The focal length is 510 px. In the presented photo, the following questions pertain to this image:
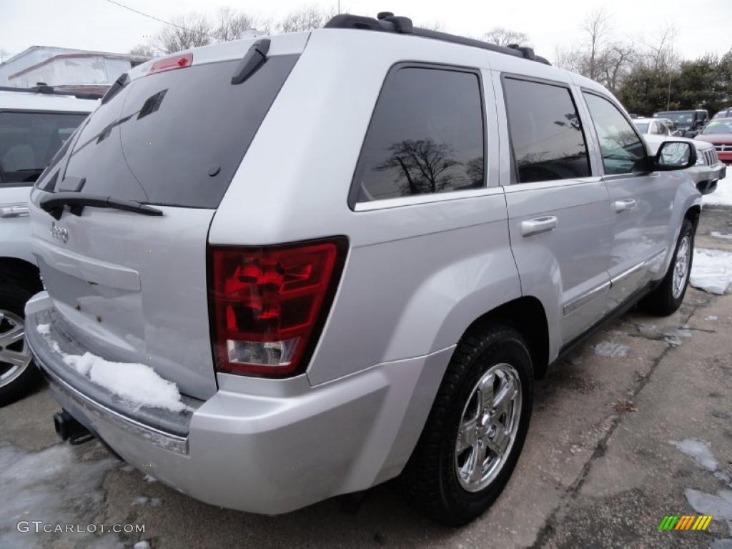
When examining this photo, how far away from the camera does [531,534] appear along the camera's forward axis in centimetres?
211

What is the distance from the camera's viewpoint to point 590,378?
3.48 metres

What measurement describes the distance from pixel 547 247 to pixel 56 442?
2.76m

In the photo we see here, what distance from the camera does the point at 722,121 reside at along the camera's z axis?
15.1 metres

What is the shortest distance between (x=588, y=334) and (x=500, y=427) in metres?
1.12

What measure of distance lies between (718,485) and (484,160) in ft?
6.11

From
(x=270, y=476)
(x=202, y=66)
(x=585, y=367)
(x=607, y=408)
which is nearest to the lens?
(x=270, y=476)

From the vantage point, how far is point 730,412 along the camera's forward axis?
302 centimetres

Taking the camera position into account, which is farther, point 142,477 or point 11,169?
point 11,169

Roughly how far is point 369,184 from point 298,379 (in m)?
0.63

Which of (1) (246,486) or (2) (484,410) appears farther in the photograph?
(2) (484,410)

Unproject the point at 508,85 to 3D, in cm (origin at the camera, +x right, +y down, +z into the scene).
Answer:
(64, -85, 230)

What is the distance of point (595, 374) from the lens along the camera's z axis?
3.55 metres

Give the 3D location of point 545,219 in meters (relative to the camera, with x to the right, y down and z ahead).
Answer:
(0.80, -0.25, 2.29)

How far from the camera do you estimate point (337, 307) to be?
1.47 m

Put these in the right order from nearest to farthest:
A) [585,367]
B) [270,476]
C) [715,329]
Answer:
[270,476]
[585,367]
[715,329]

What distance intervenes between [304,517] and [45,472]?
1379 millimetres

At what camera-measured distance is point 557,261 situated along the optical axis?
95.3 inches

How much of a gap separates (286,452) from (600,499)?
5.34ft

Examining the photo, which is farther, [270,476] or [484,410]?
[484,410]

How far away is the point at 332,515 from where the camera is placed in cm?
222

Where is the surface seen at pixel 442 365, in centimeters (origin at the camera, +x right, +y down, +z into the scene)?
(26, 31, 174)

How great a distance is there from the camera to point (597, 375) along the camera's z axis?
3.53 meters
